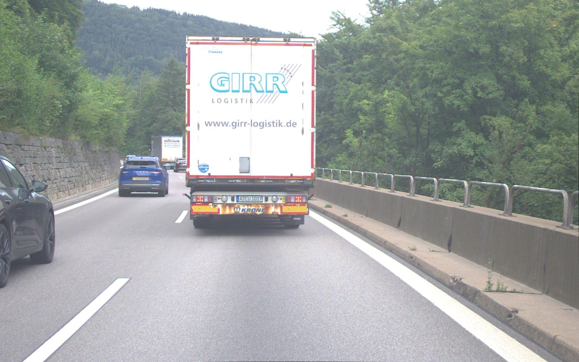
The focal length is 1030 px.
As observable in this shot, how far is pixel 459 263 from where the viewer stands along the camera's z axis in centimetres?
1455

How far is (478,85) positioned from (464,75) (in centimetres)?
102

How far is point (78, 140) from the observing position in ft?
143

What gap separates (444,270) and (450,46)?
102 ft

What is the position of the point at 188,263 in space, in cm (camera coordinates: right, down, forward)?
(-148, 129, 1552)

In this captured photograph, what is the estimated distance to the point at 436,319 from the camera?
1023 centimetres

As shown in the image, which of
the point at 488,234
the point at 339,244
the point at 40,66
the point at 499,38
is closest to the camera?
the point at 488,234

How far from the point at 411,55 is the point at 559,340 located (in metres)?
32.6

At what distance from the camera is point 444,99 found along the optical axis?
3971 centimetres

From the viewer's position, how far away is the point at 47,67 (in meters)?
36.2

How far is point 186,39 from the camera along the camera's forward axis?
63.4 feet

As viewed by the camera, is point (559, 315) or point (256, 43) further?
point (256, 43)

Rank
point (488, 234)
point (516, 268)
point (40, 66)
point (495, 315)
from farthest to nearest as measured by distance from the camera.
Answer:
point (40, 66) > point (488, 234) > point (516, 268) > point (495, 315)

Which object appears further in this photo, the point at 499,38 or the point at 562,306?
the point at 499,38

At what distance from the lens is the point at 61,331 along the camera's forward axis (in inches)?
366

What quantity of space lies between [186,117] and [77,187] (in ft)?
68.4

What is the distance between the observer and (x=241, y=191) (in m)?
23.3

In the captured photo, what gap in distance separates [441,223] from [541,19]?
21.3 m

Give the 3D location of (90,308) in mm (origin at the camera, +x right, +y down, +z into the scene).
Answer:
(-2046, 1348, 10717)

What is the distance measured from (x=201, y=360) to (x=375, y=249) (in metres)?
10.4

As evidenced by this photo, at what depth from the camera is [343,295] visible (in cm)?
1199

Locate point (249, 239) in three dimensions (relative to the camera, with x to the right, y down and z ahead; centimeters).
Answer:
(-74, 121, 2041)

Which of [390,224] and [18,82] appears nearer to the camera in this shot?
[390,224]
